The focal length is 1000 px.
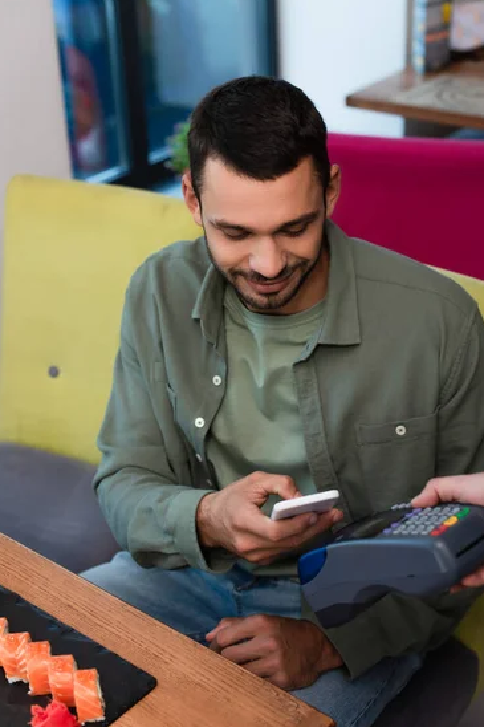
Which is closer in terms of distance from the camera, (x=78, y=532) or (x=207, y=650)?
(x=207, y=650)

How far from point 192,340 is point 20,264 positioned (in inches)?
24.3

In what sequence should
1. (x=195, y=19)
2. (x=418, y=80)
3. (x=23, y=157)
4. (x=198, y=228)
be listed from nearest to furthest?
1. (x=198, y=228)
2. (x=23, y=157)
3. (x=418, y=80)
4. (x=195, y=19)

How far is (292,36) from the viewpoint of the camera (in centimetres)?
381

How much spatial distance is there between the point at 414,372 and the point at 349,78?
2649mm

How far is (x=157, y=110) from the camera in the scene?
3975 mm

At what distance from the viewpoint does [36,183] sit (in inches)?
75.7

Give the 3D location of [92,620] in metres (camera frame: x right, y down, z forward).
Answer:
(-0.17, 0.29, 1.11)

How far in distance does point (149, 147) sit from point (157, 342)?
2.35 m

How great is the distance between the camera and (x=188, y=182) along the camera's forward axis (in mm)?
1368

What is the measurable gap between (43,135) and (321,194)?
1.21m

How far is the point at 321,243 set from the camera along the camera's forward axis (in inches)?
53.5

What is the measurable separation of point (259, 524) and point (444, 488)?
22 cm

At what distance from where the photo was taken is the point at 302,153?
1.24m

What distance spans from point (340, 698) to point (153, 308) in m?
0.61

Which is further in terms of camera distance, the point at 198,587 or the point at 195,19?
the point at 195,19

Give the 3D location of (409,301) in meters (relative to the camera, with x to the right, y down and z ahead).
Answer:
(0.22, -0.08, 1.33)

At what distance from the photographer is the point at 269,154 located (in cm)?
122

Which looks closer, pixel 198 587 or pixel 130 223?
pixel 198 587

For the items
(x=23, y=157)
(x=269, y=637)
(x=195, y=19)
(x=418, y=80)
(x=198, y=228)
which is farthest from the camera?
(x=195, y=19)

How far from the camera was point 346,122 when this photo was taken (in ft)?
12.6

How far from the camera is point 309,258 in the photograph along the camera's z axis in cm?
129

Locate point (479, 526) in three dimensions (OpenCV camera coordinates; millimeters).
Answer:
(256, 175, 1078)
